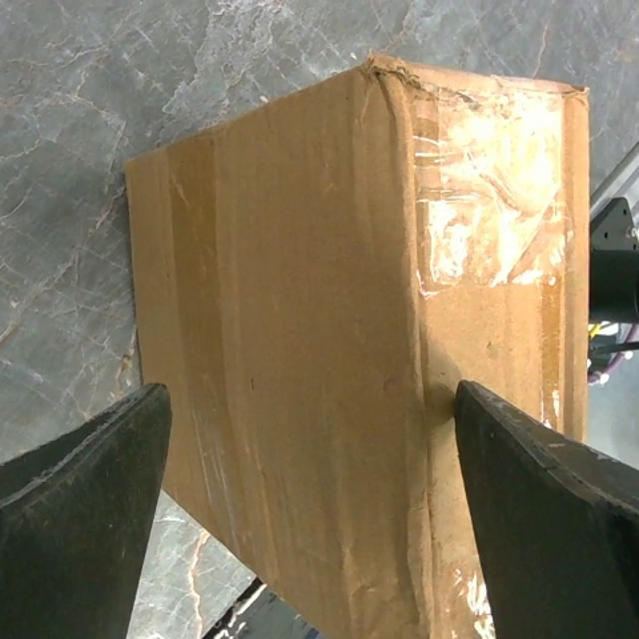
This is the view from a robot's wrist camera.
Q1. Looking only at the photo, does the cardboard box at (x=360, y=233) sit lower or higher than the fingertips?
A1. higher

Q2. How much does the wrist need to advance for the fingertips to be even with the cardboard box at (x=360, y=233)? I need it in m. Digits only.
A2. 0.022

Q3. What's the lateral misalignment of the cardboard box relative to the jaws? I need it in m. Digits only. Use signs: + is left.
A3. -0.012

